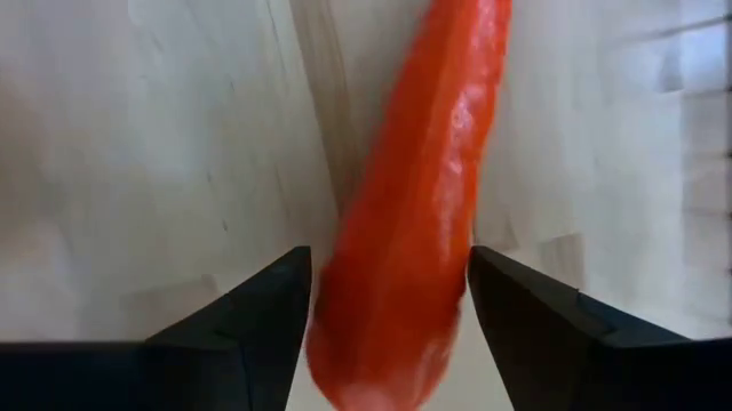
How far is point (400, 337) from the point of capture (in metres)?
0.097

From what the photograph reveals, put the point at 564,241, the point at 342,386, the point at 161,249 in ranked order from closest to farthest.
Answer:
1. the point at 342,386
2. the point at 161,249
3. the point at 564,241

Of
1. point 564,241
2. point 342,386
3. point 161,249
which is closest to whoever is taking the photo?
point 342,386

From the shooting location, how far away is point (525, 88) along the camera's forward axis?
0.127 m

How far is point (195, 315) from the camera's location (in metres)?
0.066

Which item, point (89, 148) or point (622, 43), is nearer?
point (89, 148)

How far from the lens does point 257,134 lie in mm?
115

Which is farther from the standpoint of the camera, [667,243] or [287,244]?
[667,243]

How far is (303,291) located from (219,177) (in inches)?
1.88

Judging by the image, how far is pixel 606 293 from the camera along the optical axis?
14.9 cm

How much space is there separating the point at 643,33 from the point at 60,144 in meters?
0.193

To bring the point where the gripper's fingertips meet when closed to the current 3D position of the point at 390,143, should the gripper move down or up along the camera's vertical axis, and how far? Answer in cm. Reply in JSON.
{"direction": "up", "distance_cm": 3.5}

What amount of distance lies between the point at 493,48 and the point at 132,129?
0.106 metres

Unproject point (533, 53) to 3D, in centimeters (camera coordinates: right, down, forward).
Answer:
(5.7, -5.1, 12.5)

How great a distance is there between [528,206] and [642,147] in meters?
0.050

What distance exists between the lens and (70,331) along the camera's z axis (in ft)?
0.383

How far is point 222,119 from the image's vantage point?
11.3 centimetres

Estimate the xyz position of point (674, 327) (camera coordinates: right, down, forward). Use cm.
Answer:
(13.2, 5.3, 15.8)

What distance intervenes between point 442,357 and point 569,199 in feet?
0.257

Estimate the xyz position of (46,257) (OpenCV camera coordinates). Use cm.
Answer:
(-9.6, 1.6, 11.2)

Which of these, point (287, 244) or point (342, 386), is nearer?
point (342, 386)

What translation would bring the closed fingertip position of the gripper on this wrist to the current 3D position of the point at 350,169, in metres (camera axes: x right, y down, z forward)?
(-0.015, -0.030, 0.013)

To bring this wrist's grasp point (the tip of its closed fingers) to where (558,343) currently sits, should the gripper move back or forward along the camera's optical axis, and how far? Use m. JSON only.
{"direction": "back", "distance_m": 0.042}

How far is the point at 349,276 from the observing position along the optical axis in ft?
0.326

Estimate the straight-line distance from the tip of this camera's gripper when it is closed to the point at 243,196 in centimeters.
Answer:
5.4

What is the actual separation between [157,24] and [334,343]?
10.2cm

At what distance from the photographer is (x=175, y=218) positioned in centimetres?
11.6
